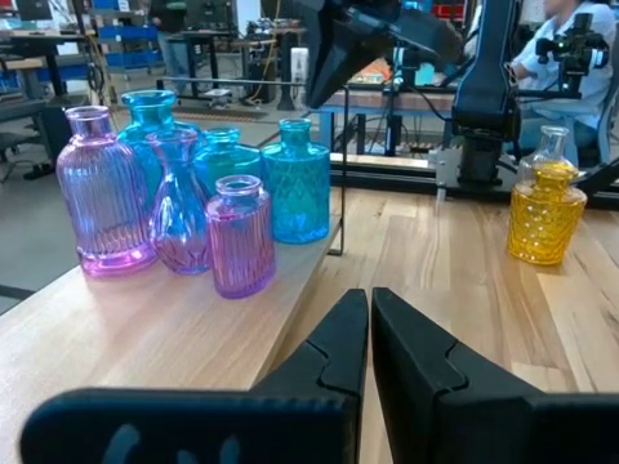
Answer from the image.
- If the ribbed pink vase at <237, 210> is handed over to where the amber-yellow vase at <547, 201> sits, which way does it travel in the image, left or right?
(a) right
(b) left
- (a) right
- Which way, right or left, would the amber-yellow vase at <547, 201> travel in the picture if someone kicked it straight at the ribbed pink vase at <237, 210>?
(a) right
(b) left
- (b) left
